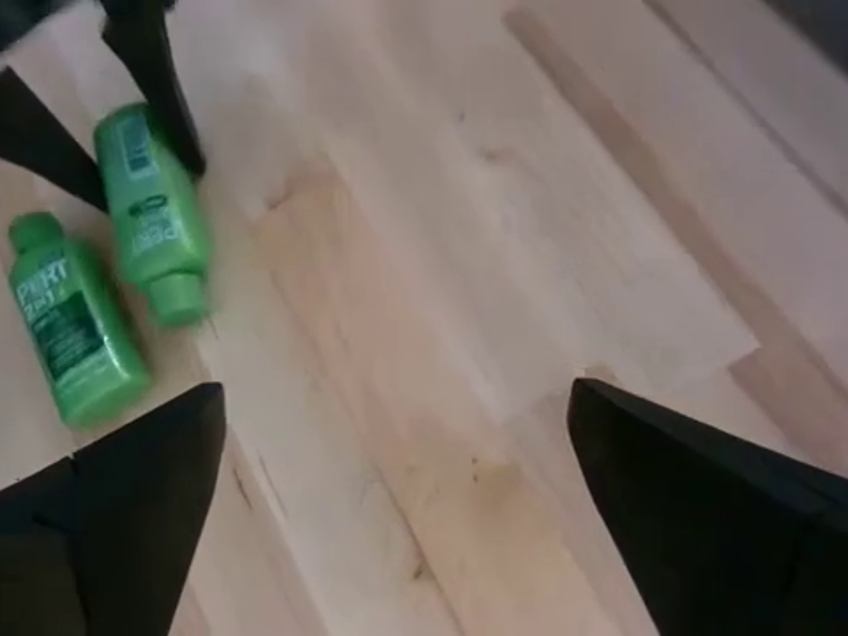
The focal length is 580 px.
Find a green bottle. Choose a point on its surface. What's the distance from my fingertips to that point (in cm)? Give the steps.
Where the fingertips would meet: pixel (411, 414), depth ≈ 10.9 cm
Green bottle: pixel (94, 364), depth ≈ 22.8 cm
Forward = object depth − fingertip depth = 22.8 − 10.9 = 11.9 cm
Right of the fingertips ≈ -11.4 cm
Down from the fingertips ≈ 0.1 cm
Straight-line distance = √(forward² + right² + down²) = √(11.9² + (-11.4)² + 0.1²) = 16.5 cm
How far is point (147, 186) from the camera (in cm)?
23.3
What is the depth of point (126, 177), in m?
0.24
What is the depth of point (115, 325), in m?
0.24
